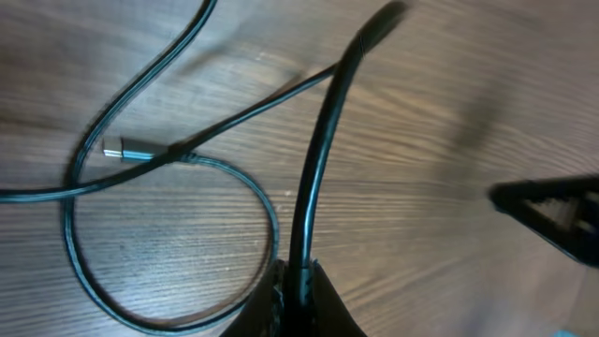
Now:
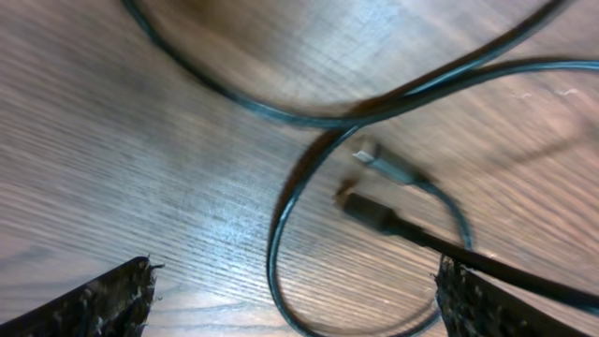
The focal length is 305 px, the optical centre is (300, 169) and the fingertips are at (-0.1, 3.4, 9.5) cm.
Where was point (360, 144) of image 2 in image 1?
[103, 145]
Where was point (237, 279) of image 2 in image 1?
[64, 317]
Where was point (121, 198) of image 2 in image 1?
out of view
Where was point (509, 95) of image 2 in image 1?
[218, 69]
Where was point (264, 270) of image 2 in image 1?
[85, 295]
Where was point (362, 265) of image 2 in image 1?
[185, 247]
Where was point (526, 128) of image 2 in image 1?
[248, 90]
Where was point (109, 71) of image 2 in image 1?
out of view
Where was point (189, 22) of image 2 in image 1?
out of view
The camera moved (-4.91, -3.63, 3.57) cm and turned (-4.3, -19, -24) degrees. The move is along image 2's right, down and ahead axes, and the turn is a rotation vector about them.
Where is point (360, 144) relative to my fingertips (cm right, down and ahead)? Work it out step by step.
In image 1: (103, 145)
Lens distortion: small
Corrected for the turn = (103, 145) rotated by (4.3, 19, 24) degrees = (247, 77)
Parallax in x = 247 - 360 = -113 px
Pixels from centre = 247 - 300 = -53 px
Depth = (focal length · move right - pixels from centre · move ahead) / parallax = (305 · (-4.91) - (-53) · 3.57) / (-113) = (-1497.55 - (-189.21)) / (-113) = -1308.34 / (-113) = 11.6 cm
Right of the camera = (x - centre x) · depth / focal length = (360 - 300) · 11.6 / 305 = 2.3 cm
Down from the camera = (y - centre y) · depth / focal length = (144 - 169) · 11.6 / 305 = -1.0 cm
From the fingertips = (right, down, depth) - fingertips = (2.3, -1.0, 11.6) - (-0.1, 3.4, 9.5) = (2.4, -4.4, 2.1) cm
Between the fingers? no
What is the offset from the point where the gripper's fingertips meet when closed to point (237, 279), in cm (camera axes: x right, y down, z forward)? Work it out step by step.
In image 1: (64, 317)
Lens distortion: small
Corrected for the turn = (64, 317) rotated by (4.3, 19, 24) degrees = (172, 199)
Parallax in y = 199 - 279 = -80 px
Pixels from centre = 199 - 169 = 30 px
Depth = (focal length · move down - pixels from centre · move ahead) / parallax = (305 · (-3.63) - 30 · 3.57) / (-80) = (-1107.15 - 107.1) / (-80) = -1214.25 / (-80) = 15.2 cm
Right of the camera = (x - centre x) · depth / focal length = (237 - 300) · 15.2 / 305 = -3.1 cm
Down from the camera = (y - centre y) · depth / focal length = (279 - 169) · 15.2 / 305 = 5.5 cm
From the fingertips = (right, down, depth) - fingertips = (-3.1, 5.5, 15.2) - (-0.1, 3.4, 9.5) = (-3.0, 2.1, 5.7) cm
Between the fingers? no
